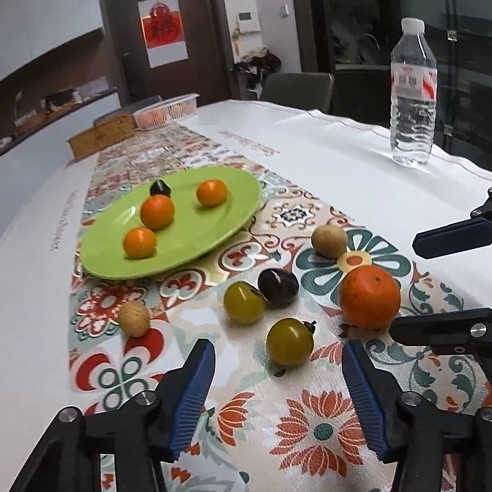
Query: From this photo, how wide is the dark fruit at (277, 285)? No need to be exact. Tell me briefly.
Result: Maybe 3 centimeters.
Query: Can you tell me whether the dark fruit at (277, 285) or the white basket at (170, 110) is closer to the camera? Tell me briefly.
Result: The dark fruit is nearer the lens.
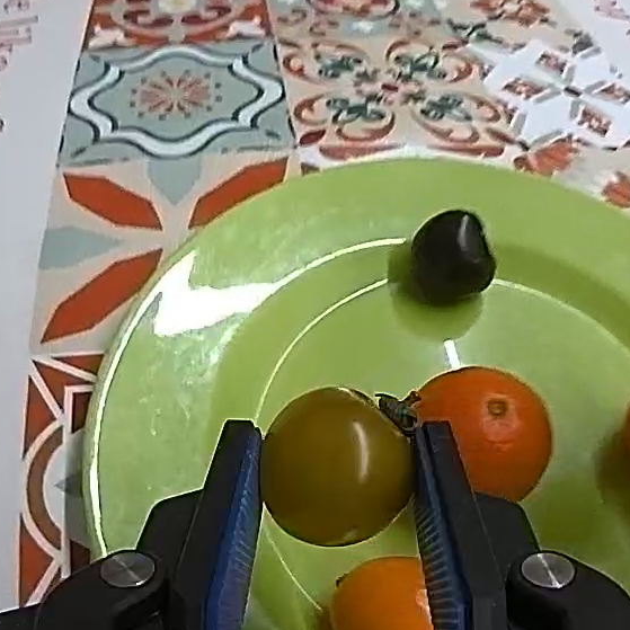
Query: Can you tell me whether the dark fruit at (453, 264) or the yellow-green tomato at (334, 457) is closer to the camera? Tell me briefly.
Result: The yellow-green tomato is nearer the lens.
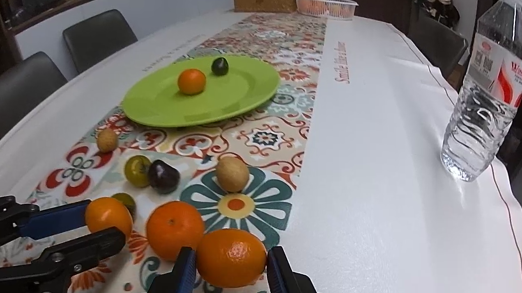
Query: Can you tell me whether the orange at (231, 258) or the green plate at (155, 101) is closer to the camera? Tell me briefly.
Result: The orange is nearer the lens.
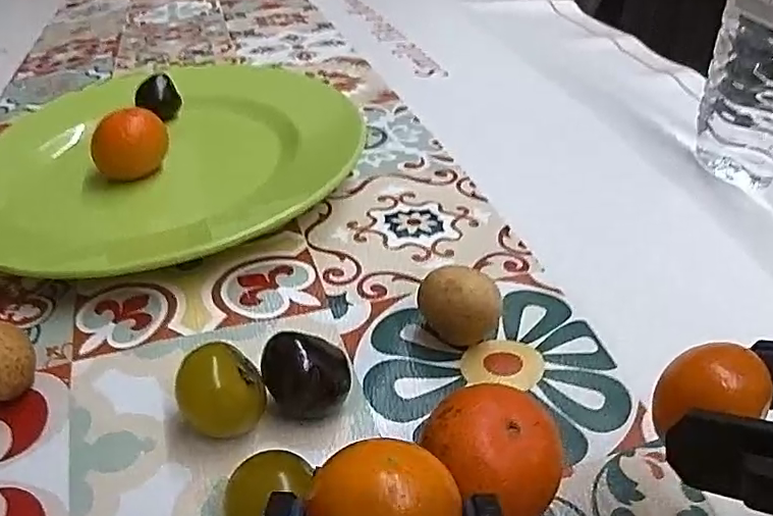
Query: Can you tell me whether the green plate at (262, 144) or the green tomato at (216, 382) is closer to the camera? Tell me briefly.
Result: The green tomato is nearer the lens.
